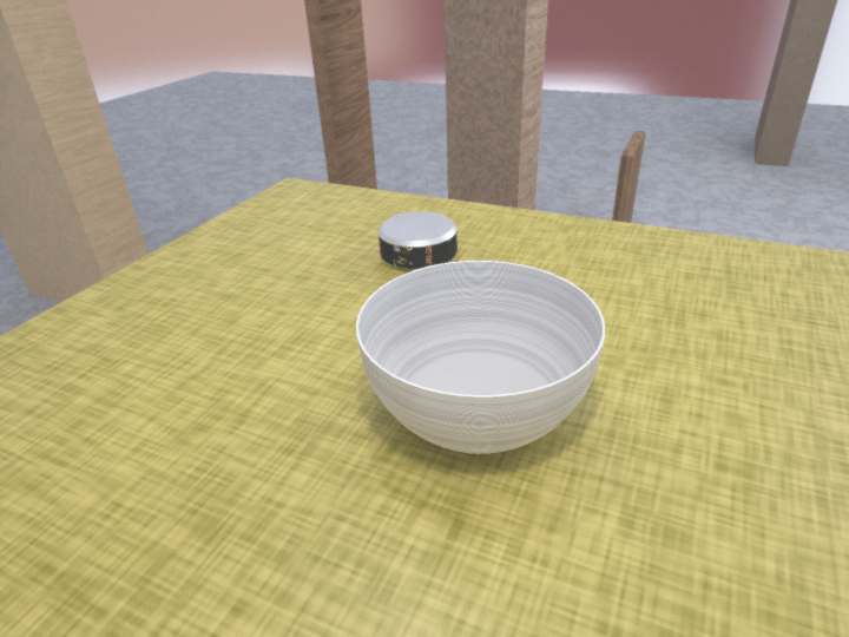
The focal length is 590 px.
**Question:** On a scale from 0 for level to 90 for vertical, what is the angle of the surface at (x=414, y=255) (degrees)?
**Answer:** 90 deg.

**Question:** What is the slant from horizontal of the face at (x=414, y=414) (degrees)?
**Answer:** 78 deg.

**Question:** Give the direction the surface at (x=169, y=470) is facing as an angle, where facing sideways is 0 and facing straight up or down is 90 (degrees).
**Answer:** 90 deg.

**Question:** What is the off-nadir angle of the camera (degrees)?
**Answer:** 57 deg.

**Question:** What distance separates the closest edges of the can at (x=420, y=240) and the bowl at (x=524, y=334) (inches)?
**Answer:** 5.3 inches.

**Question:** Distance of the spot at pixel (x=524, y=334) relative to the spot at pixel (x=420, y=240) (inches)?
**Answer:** 7.2 inches.

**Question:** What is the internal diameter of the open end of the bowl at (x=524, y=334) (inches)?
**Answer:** 6.4 inches.

